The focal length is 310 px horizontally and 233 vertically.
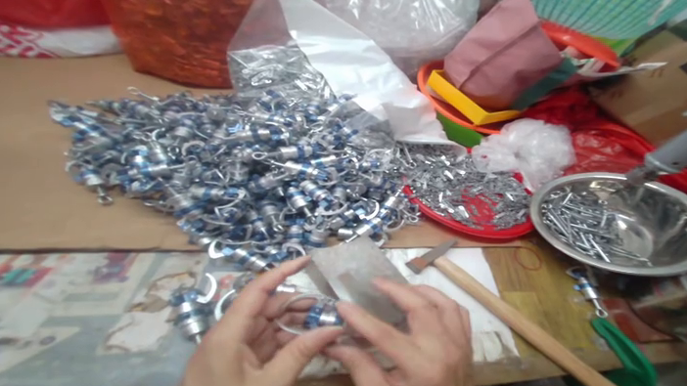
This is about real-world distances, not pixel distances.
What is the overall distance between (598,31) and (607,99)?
0.437ft

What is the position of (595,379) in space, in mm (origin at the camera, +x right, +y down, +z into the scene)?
(237, 236, 259)

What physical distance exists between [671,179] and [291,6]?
0.654m

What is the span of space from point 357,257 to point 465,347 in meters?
0.131

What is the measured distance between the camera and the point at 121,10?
1.460 ft

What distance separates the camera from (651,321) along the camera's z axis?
31.4cm

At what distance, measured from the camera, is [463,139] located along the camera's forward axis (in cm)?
70.9

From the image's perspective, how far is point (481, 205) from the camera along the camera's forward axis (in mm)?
435

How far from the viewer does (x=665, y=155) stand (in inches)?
9.21

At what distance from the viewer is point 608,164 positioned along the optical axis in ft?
1.400

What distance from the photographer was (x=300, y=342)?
21.1 cm

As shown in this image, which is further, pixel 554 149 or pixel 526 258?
pixel 554 149

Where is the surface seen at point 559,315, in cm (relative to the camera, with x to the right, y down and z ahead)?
(25.3, 19.2, 32.8)

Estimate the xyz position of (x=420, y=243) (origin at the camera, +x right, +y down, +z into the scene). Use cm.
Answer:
(9.6, 8.2, 37.2)

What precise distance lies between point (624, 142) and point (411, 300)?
1.688ft

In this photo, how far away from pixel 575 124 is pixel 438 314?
50.7cm

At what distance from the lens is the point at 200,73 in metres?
0.521

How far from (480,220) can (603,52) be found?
38.3cm

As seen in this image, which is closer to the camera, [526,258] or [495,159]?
[526,258]

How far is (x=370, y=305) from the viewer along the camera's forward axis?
0.268 meters
